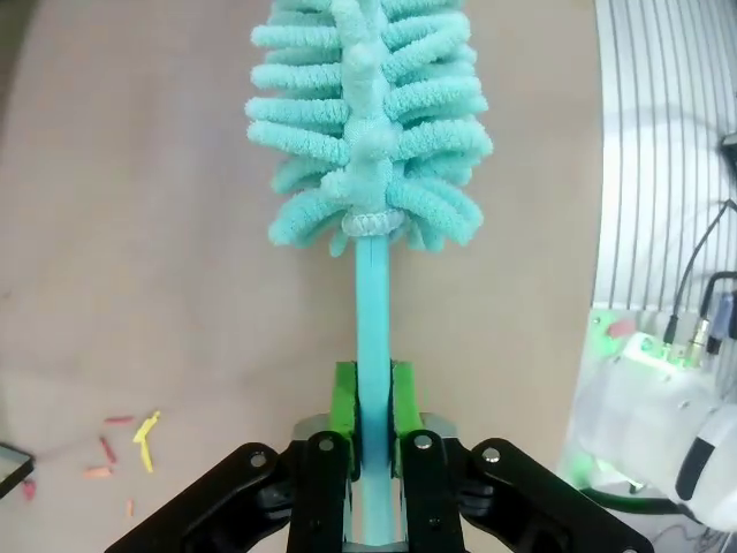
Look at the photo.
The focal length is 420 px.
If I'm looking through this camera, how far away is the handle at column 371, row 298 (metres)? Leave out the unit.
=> 0.125
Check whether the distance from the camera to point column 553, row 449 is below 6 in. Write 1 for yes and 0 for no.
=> 0
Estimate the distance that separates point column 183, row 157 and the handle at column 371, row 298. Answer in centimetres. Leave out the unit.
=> 17.8
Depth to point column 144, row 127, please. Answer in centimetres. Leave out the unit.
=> 22.7
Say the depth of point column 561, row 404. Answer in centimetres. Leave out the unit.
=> 28.3
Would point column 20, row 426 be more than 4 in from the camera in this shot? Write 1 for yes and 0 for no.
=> 1
